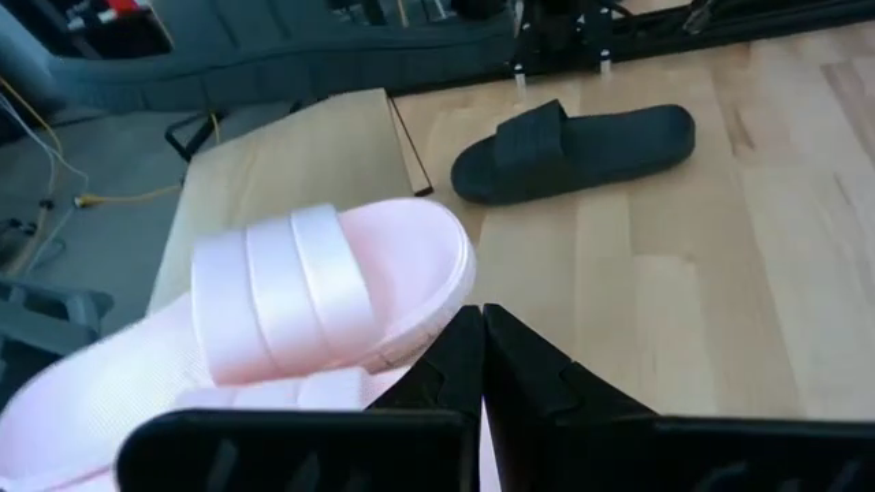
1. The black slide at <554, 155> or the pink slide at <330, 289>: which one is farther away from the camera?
black slide
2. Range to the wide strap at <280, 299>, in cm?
18.7
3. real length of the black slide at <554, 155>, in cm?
23.4
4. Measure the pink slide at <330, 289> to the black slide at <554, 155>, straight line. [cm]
28.7
